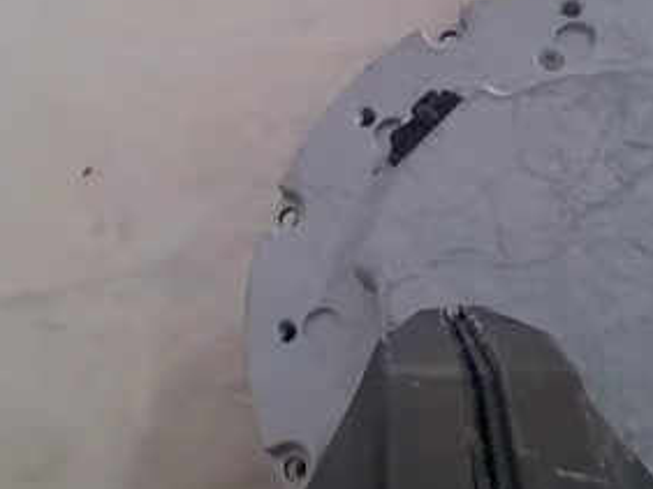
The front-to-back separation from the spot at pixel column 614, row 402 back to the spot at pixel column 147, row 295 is 7 cm.
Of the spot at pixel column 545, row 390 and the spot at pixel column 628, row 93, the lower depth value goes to the spot at pixel column 545, row 390.
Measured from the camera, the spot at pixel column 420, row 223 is 12 cm away.
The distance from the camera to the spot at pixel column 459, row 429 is 7 cm.
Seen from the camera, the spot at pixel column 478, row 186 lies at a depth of 12 cm.
